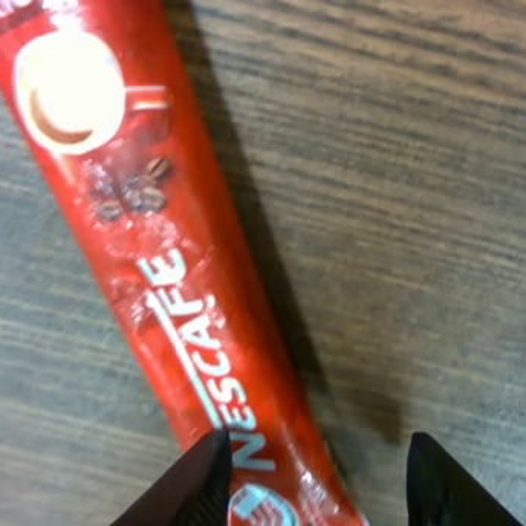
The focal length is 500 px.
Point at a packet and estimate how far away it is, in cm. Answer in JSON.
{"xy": [80, 54], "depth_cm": 7.2}
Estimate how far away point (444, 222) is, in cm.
8.6
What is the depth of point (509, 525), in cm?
6.1
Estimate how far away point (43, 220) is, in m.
0.09
